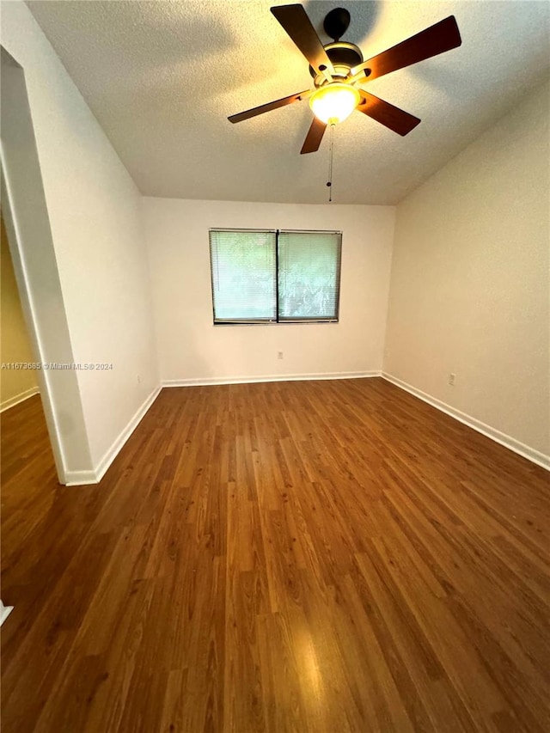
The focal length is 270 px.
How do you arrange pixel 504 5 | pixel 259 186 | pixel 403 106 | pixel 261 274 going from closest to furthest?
1. pixel 504 5
2. pixel 403 106
3. pixel 259 186
4. pixel 261 274

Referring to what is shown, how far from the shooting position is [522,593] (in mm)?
1158

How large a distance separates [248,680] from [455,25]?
8.32 ft

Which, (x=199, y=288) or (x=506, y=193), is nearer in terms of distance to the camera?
(x=506, y=193)

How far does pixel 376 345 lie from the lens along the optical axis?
413 centimetres

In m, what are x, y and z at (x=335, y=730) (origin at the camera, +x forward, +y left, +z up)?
(0.78, -0.18, -1.06)

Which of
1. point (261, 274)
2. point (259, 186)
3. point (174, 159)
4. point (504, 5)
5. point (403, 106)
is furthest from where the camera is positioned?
point (261, 274)

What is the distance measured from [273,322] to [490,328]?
95.9 inches

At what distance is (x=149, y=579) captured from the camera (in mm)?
1215

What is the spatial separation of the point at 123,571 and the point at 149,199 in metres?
3.73

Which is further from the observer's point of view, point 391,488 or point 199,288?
point 199,288

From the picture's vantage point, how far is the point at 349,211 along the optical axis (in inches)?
144

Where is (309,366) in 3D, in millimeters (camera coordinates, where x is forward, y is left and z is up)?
(4059, -528, 0)

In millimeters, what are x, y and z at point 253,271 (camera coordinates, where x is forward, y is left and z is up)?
(3670, 300, 1296)

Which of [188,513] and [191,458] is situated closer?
[188,513]

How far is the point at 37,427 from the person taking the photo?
8.53 ft

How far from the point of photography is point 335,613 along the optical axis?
3.54 ft

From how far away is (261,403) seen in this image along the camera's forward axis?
3.21 metres

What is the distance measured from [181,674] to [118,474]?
1.36 metres

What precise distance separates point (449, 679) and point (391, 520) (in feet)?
2.21

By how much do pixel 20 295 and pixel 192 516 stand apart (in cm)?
162

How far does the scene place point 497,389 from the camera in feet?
7.79

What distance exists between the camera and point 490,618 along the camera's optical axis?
1.07 metres
